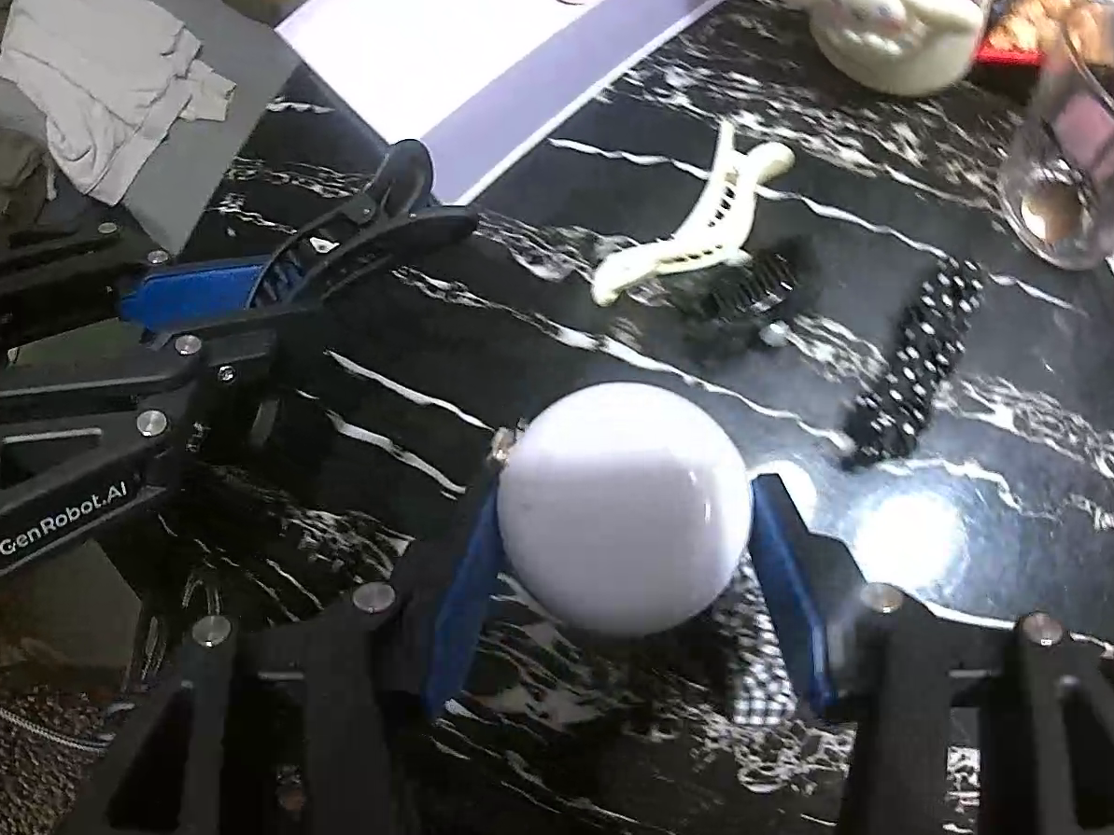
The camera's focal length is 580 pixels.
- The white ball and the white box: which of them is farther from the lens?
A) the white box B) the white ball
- A
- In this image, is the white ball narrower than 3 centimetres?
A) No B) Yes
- A
